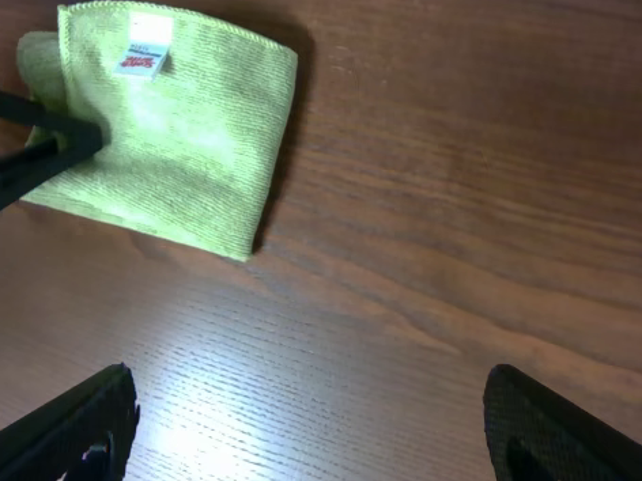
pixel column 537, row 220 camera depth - 24.0 cm
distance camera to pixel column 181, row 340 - 27.0 cm
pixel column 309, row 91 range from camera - 26.3 cm
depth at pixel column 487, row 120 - 24.6 cm
